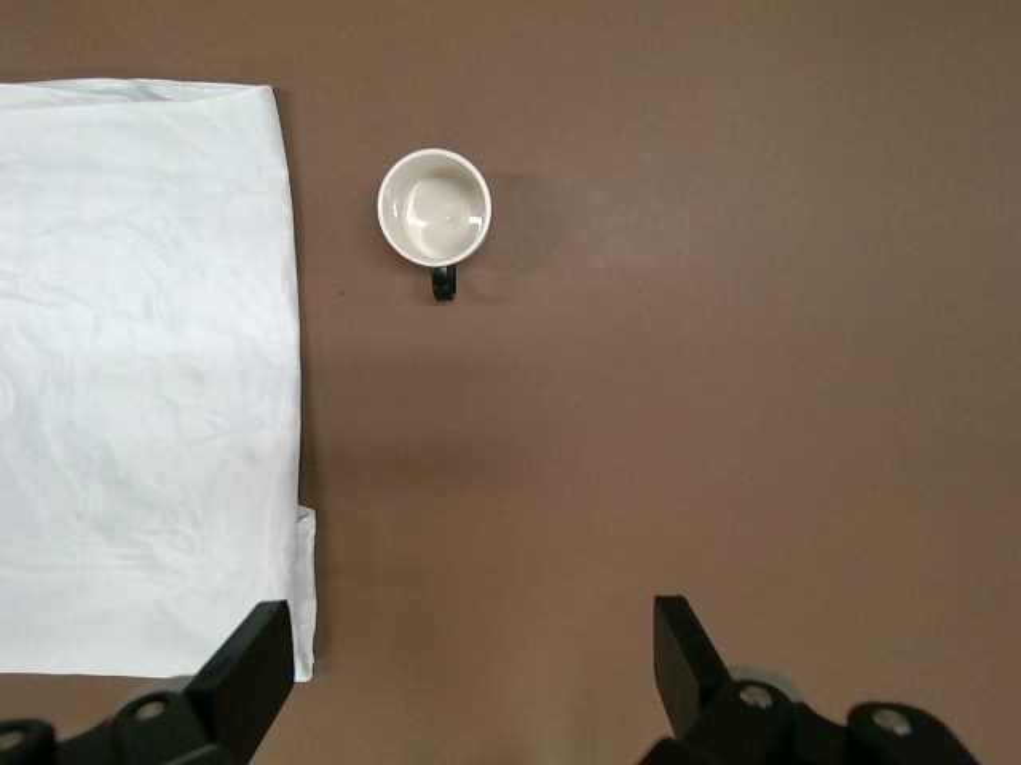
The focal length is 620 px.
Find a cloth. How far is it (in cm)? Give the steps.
Position in the image: (145, 367)
Endpoints: (157, 82), (157, 676)
Apparent size = 676 − 82 = 594 px
True size ≈ 60.4 cm
Depth = focal length × true size ÷ apparent size = 620 × 60.4 ÷ 594 = 63.0 cm
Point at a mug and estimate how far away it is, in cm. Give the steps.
Position in the image: (434, 206)
Endpoints: (398, 252), (483, 180)
Apparent size = √((483 − 398)² + (252 − 180)²) = 111 px
True size ≈ 10.0 cm
Depth = focal length × true size ÷ apparent size = 620 × 10.0 ÷ 111 = 55.9 cm
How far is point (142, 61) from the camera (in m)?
0.577
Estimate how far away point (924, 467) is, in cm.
62.0
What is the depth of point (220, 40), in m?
0.573
